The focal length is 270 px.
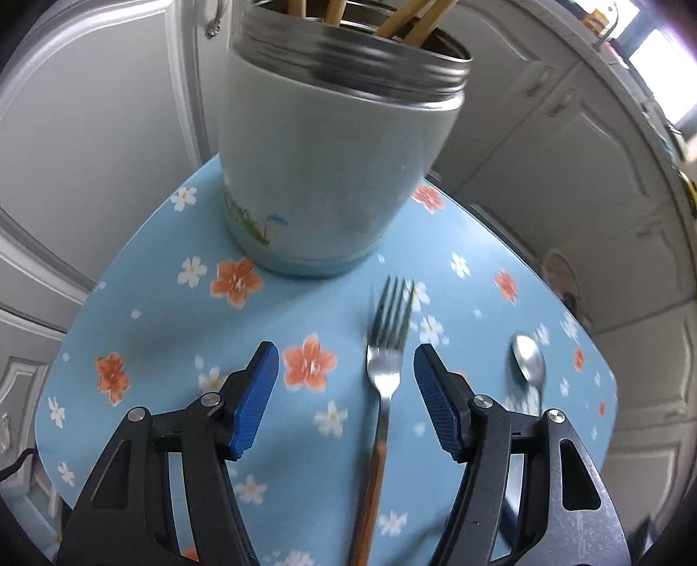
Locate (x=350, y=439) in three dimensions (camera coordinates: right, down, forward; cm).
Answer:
(0.3, 8.6, 13.2)

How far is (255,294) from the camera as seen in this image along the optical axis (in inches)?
5.74

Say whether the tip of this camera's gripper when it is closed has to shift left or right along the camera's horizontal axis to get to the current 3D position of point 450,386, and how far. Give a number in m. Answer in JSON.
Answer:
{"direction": "right", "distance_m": 0.037}

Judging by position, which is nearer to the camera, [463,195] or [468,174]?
[468,174]

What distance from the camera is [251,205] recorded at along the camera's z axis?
0.338 feet

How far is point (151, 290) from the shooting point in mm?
129

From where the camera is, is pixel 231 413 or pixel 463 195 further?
pixel 463 195

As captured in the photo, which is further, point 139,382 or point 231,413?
point 139,382

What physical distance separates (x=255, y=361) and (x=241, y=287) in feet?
0.197

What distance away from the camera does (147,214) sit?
1.052 ft

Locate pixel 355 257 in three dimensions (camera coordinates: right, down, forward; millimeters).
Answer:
(6, -15, 144)

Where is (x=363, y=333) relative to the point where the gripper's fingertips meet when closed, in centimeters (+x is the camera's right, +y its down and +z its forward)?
(1.1, -0.6, 2.4)

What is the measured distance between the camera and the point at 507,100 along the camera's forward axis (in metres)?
0.442

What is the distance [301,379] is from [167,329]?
0.082 meters

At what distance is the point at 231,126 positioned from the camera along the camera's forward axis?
0.075m

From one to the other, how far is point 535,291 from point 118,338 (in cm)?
33.0

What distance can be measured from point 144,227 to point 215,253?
0.194 ft

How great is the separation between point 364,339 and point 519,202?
2.542 feet

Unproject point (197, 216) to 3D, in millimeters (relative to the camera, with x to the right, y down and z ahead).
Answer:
(-95, -44, 151)

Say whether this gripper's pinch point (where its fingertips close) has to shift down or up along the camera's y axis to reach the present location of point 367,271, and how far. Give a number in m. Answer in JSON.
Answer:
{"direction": "up", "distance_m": 0.043}

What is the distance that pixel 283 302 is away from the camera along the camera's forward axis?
0.488 feet

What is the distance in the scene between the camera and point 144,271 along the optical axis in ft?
0.431

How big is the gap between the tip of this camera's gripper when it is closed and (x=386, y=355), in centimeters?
3.3

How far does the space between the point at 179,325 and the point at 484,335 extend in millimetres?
202

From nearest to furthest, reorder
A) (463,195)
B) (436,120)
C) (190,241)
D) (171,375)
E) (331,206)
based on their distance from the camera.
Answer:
(436,120) → (331,206) → (171,375) → (190,241) → (463,195)

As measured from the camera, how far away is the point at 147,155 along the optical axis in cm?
25.1

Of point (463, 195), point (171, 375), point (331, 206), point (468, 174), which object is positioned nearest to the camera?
point (331, 206)
